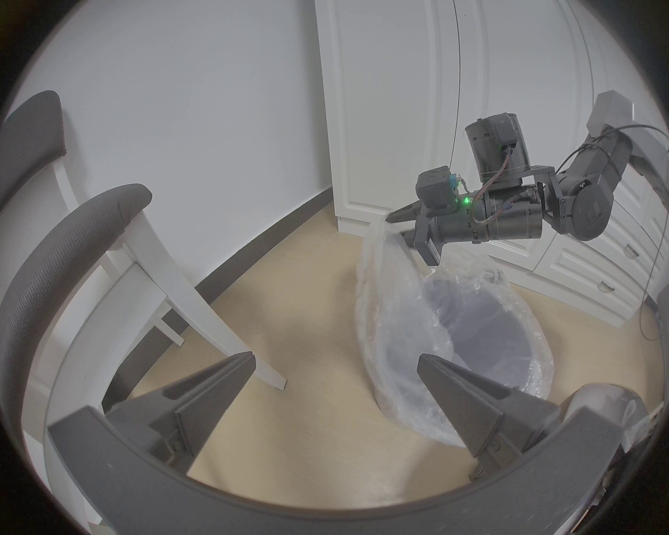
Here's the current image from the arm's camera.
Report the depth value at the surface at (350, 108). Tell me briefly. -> Along the camera's viewing axis, the surface at (350, 108) is 43.7 cm out.
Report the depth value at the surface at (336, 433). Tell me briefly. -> Along the camera's viewing axis, the surface at (336, 433) is 28.2 cm out.
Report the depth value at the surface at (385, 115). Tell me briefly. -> Along the camera's viewing axis, the surface at (385, 115) is 40.9 cm out.
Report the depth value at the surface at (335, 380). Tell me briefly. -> Along the camera's viewing axis, the surface at (335, 380) is 37.0 cm out.
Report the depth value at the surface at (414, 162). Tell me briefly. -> Along the camera's viewing axis, the surface at (414, 162) is 46.3 cm out.
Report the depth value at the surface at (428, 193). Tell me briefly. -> Along the camera's viewing axis, the surface at (428, 193) is 19.1 cm out.
